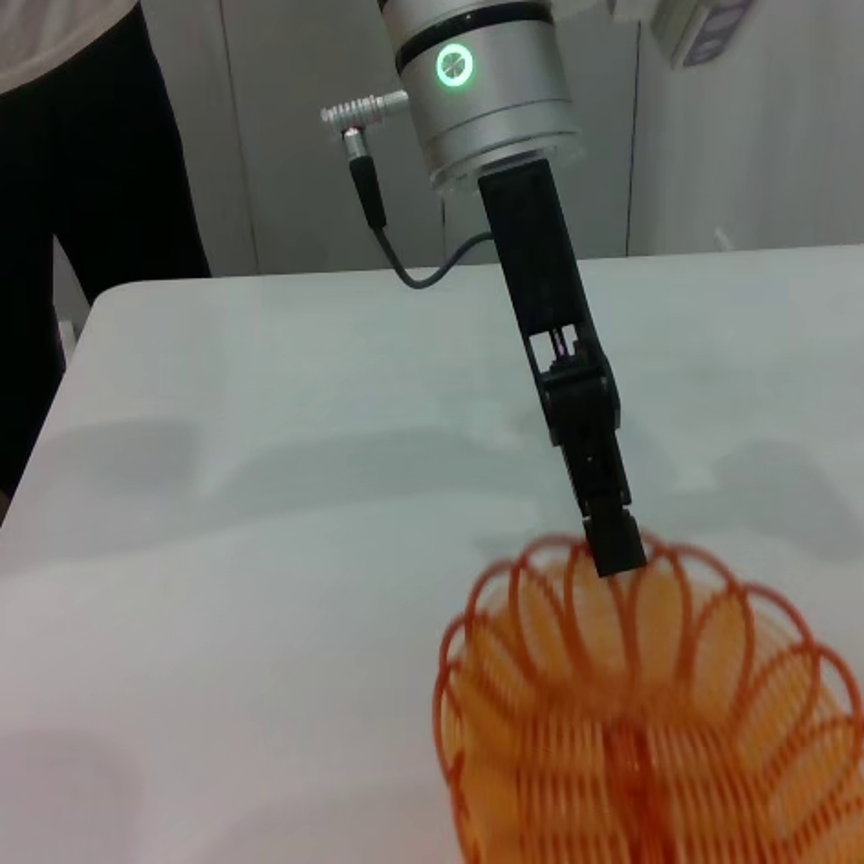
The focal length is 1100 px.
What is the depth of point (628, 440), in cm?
60.7
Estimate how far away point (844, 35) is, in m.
1.016
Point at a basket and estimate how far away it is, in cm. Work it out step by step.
Pixel: (659, 712)
Edges: (434, 700), (859, 700)
Span in pixels = 859 − 434 = 425 px
Real span ≈ 16.8 cm
Distance from the camera = focal length × real span ÷ span in pixels = 1100 × 16.8 ÷ 425 = 43.5 cm
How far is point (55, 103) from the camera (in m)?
1.166
